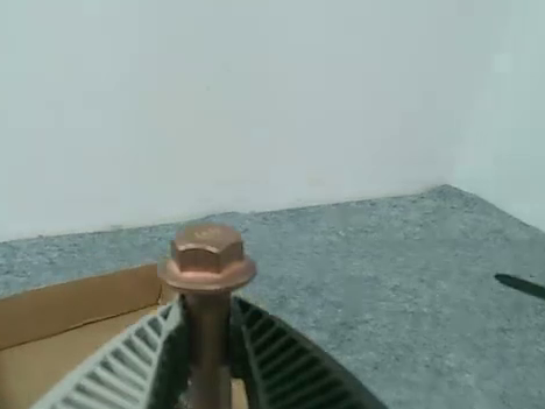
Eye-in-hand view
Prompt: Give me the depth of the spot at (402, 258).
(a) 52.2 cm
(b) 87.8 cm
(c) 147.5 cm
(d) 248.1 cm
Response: a

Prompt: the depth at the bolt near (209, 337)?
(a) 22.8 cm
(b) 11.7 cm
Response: b

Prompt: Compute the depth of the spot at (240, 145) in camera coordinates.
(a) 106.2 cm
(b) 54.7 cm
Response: b

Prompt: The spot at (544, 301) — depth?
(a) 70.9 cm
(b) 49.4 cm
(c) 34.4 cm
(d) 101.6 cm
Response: b

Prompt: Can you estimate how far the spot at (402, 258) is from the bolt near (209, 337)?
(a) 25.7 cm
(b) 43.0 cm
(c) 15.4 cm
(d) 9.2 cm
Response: b

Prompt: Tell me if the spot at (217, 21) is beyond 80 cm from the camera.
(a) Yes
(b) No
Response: b

